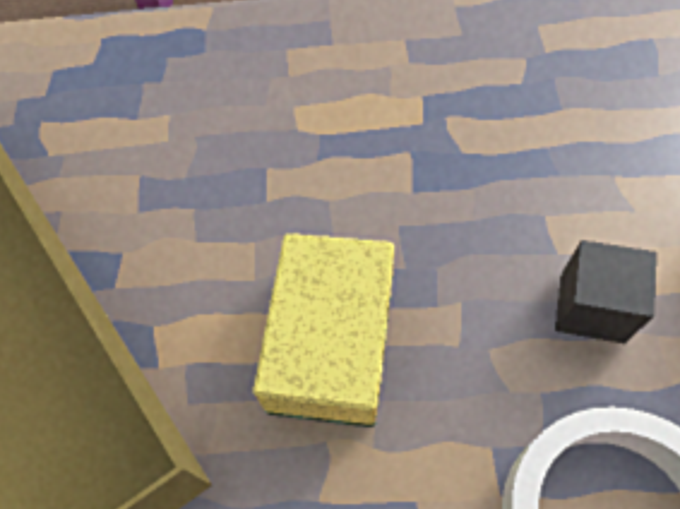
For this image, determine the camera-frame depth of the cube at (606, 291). The estimated depth of the cube at (606, 291) from the camera is 28.9 centimeters.
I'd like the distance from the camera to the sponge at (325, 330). The sponge at (325, 330) appears at a camera distance of 28.5 centimeters.
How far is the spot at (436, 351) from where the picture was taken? The z-distance from the camera to the spot at (436, 351) is 31.5 centimeters.
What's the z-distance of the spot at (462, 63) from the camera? The estimated depth of the spot at (462, 63) from the camera is 41.7 centimeters.
